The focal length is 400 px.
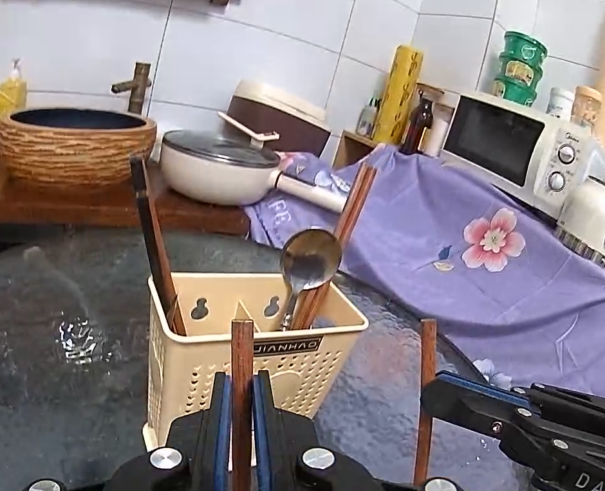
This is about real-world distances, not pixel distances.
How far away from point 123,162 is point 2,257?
1.178 feet

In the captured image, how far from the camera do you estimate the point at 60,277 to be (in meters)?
0.467

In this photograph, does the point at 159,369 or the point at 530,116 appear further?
the point at 530,116

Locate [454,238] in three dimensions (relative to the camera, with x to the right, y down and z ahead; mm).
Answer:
(383, -23, 946)

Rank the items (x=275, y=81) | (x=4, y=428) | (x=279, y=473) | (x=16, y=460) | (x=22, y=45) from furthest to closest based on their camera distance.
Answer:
(x=275, y=81) → (x=22, y=45) → (x=4, y=428) → (x=16, y=460) → (x=279, y=473)

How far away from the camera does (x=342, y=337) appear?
261mm

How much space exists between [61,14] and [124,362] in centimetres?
103.2

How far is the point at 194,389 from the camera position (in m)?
0.224

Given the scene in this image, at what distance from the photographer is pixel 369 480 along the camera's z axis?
0.227ft

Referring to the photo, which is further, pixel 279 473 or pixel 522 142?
pixel 522 142

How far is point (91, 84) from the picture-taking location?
0.964 metres

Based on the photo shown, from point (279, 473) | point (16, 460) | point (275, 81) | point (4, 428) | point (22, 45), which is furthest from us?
point (275, 81)

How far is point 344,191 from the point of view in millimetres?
937

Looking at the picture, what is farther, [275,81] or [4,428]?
[275,81]

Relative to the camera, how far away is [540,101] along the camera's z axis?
1059 mm

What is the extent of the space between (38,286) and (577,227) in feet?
3.240

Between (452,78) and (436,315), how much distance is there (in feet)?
2.877

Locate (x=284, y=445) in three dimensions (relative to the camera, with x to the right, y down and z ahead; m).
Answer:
(-0.003, 0.045, 0.082)

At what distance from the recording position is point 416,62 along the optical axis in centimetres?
120.6

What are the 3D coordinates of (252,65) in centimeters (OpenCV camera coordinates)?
(-14.2, -58.2, 116.7)

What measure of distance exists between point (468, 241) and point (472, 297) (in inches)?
6.60

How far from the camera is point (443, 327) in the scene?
0.785 meters

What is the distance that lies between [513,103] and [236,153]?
0.760 m
